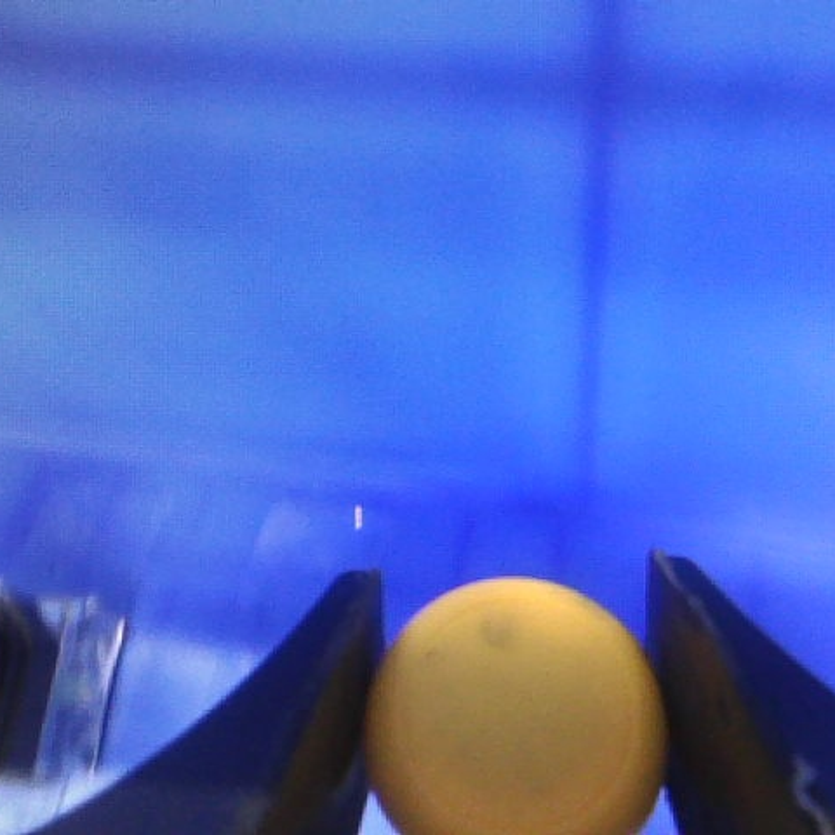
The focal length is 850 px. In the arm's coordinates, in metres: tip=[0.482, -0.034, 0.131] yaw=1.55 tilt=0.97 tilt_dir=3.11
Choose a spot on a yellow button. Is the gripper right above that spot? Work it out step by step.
Yellow button: pixel (514, 717)
Spot straight below the gripper: (521, 633)
Offset right in the picture ≈ -0.002 m
Offset up in the picture ≈ -0.015 m
Picture right, in the arm's axes = (cos(yaw), sin(yaw)) = (cos(1.55), sin(1.55)) = (0.021, 1.000)
Picture up, in the arm's axes = (-sin(yaw), cos(yaw)) = (-1.000, 0.021)
Move = offset right · picture right + offset up · picture up = -0.002 · (0.021, 1.000) + (-0.015) · (-1.000, 0.021) = (0.015, -0.002) m
Goal = tip + move = (0.482, -0.034) + (0.015, -0.002) = (0.497, -0.036) m
Length of the move = √(0.015² + (-0.002)²) = 0.015 m
Lined up (within 0.02 m)? 0.015 < 0.02, so yes
